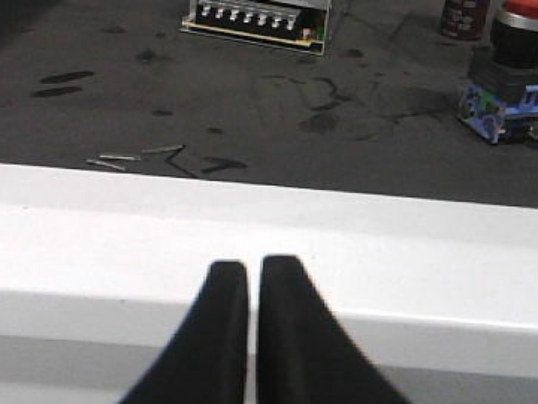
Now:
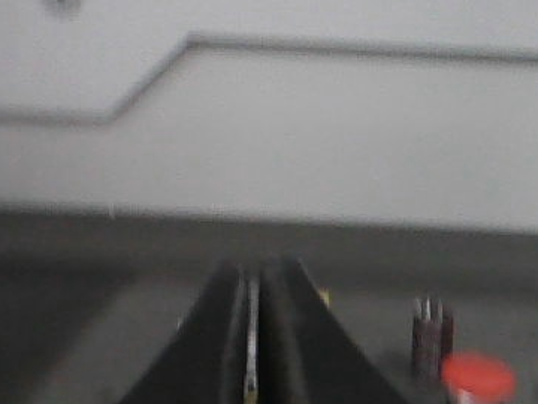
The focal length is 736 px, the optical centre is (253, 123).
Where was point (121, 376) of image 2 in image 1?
[130, 13]
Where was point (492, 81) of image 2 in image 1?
out of view
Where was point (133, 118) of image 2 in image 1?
out of view
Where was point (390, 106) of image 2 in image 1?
out of view
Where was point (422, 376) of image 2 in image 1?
[452, 29]
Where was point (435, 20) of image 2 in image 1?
out of view
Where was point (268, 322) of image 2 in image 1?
on the gripper
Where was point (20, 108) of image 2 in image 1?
out of view
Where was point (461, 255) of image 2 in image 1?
out of view
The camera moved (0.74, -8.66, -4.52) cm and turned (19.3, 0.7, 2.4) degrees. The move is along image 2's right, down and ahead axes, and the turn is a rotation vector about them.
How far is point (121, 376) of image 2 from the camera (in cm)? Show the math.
Same point in image 1: (130, 13)
Lens distortion: small
With the camera's turn undone = (130, 13) rotated by (-19.3, -0.7, -2.4) degrees = (120, 269)
Disparity in y = 269 − 376 = -107 px
Pixels from centre = 269 − 123 = 146 px
Depth = (focal length × move down − pixels from centre × move ahead) / disparity = (736 × (-8.66) − 146 × (-4.52)) / (-107) = (-6373.76 − (-659.92)) / (-107) = -5713.84 / (-107) = 53.4 cm
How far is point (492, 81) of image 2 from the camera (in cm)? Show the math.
Same point in image 1: out of view, so can't triangulate
Depth ≈ 100.2 cm
